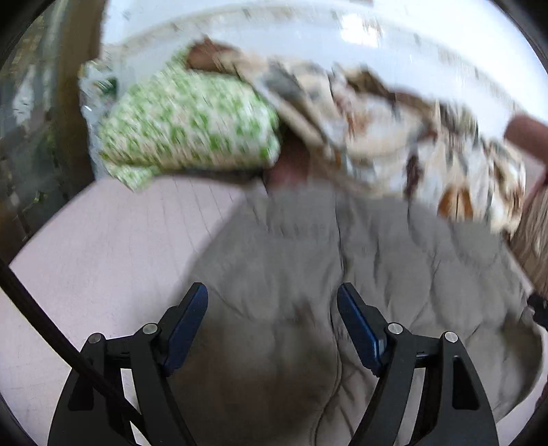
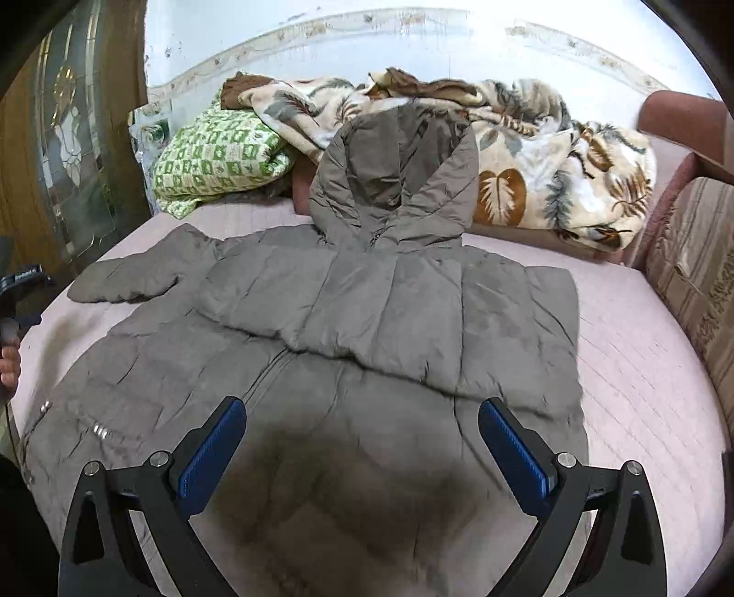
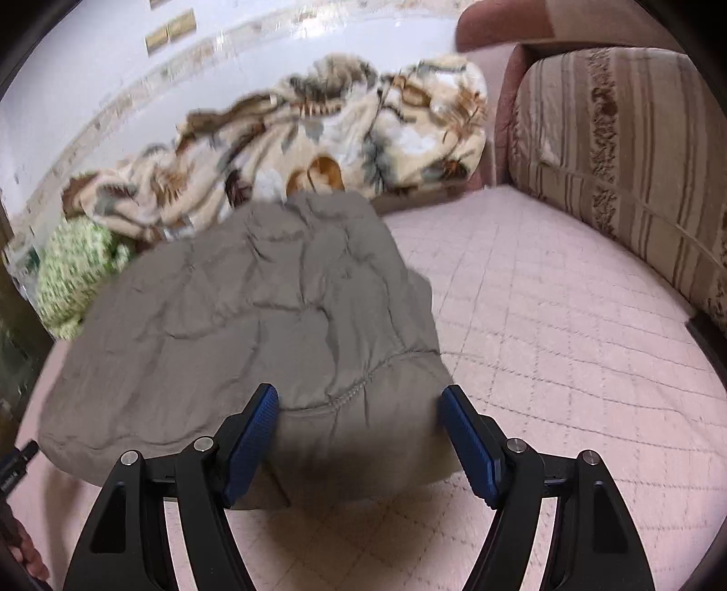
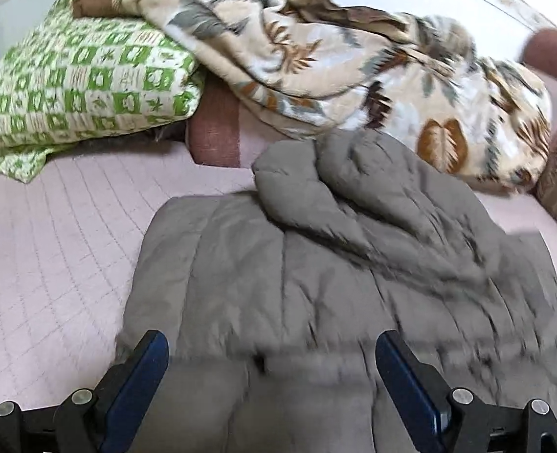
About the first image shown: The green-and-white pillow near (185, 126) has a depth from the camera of 35cm.
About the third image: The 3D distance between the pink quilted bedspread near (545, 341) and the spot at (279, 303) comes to 23cm.
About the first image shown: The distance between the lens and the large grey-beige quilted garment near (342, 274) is 18cm.
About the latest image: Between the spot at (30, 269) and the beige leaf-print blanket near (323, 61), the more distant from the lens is the beige leaf-print blanket near (323, 61).
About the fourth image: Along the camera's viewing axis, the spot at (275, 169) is 29cm out.
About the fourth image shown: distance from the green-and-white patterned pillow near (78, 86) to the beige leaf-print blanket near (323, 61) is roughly 41cm
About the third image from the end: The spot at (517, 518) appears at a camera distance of 12cm.
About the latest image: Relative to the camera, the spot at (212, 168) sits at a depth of 51cm.
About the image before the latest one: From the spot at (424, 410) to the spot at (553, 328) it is 19cm.
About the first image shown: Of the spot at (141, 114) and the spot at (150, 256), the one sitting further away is the spot at (141, 114).
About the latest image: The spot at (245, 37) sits 43cm from the camera.
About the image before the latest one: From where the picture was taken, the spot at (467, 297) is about 28cm away.
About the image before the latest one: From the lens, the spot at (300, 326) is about 17cm away.
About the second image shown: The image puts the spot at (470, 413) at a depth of 19cm.
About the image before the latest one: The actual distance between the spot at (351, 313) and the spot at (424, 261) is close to 21cm.
